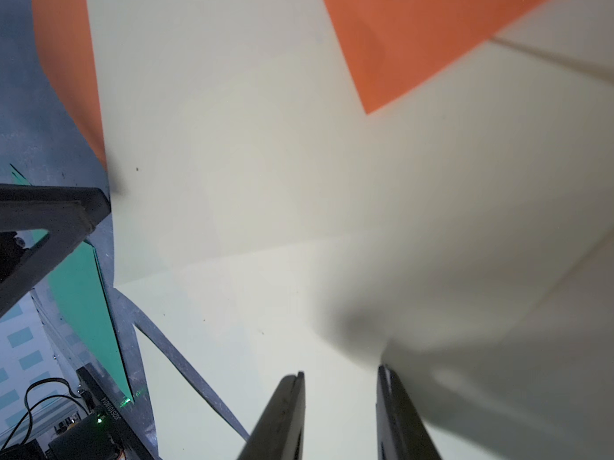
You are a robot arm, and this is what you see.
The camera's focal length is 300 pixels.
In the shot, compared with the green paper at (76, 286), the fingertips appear lower.
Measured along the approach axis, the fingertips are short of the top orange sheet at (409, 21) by 1 cm.
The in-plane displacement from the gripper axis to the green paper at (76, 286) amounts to 27 cm to the left and 10 cm down.
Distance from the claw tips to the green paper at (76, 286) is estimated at 34 cm.
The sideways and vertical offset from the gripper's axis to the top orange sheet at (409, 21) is 1 cm to the right and 10 cm up.
